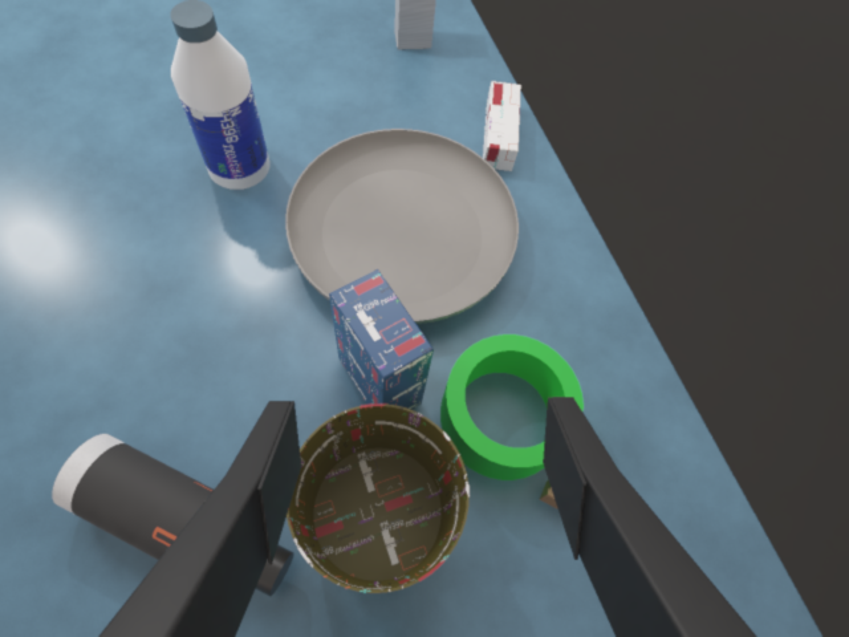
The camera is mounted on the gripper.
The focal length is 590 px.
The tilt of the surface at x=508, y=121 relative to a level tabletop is 0°.
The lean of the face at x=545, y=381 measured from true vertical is 0°.
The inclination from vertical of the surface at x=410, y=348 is 90°.
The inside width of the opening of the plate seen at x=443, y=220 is 21 cm.
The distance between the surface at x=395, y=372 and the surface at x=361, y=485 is 12 cm.
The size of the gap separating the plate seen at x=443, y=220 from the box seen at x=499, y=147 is 1 cm.
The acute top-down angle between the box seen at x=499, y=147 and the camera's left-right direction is 84°.
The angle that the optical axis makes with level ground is 64°.
